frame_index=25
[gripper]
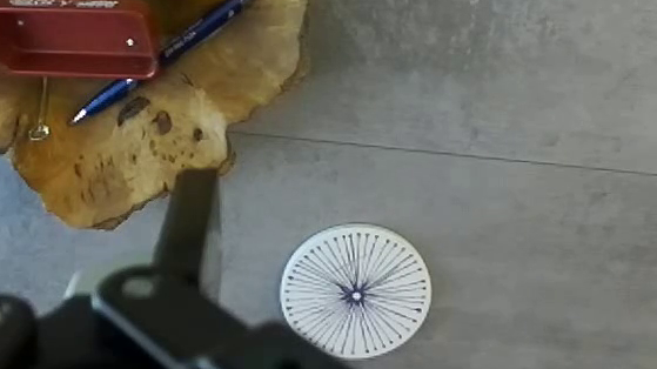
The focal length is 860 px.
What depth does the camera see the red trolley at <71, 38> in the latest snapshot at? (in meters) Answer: 0.477 m
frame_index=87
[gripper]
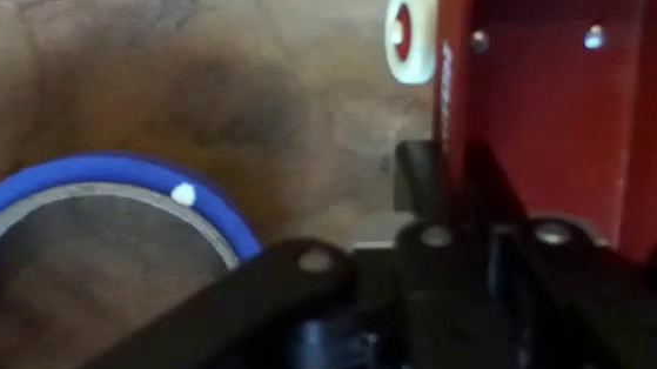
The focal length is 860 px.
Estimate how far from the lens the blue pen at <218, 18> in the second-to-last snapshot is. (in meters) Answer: 0.488 m
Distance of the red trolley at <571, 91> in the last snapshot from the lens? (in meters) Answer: 0.174 m
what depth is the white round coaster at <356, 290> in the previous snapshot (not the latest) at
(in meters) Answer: 0.620 m
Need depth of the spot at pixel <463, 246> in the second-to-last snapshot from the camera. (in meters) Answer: 0.610 m
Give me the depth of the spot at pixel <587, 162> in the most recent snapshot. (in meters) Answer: 0.179 m
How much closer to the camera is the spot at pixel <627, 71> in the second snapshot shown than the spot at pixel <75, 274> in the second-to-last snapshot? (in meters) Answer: 0.432 m
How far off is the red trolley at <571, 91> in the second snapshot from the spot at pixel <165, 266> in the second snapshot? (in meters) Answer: 0.141 m
